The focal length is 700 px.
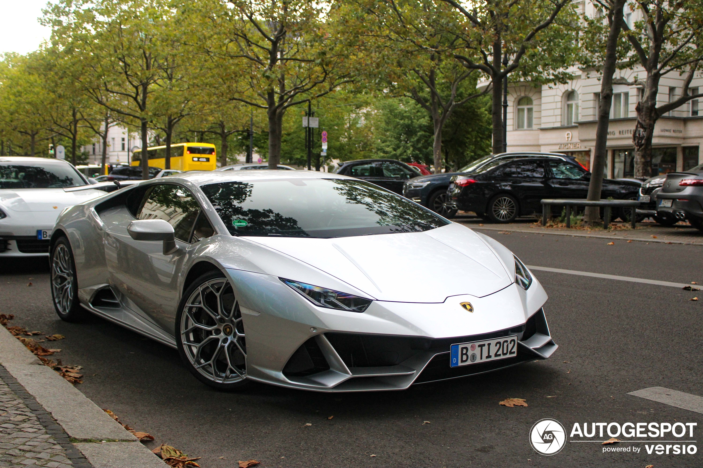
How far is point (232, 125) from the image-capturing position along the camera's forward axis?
156 ft

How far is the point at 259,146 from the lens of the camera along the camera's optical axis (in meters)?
56.8

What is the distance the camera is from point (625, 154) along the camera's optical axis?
127 feet

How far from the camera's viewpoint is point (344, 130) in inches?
2142

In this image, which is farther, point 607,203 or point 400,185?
point 400,185

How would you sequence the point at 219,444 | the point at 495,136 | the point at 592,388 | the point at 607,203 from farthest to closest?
the point at 495,136, the point at 607,203, the point at 592,388, the point at 219,444

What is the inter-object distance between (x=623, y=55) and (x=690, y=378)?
24879 mm

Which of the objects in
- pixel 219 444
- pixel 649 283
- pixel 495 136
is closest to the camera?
pixel 219 444

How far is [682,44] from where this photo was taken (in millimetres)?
23250

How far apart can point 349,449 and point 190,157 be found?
169ft

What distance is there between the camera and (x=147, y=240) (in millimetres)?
4383

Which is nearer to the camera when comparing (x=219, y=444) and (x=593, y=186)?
(x=219, y=444)

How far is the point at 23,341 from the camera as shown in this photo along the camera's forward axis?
475 centimetres

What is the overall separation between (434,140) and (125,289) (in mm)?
26595

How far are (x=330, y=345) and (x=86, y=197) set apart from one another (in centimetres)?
651

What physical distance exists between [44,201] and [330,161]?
54.6 metres

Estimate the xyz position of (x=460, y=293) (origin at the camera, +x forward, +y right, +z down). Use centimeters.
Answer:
(361, 56, 31)

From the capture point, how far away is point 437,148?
31172 millimetres

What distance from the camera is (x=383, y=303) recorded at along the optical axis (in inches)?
133

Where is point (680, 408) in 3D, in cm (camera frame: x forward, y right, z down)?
(346, 162, 86)

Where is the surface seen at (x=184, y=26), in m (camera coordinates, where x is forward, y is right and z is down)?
(25.00, -5.94, -7.39)

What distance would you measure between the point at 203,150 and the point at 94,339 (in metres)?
49.7

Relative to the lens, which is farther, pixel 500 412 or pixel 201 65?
pixel 201 65
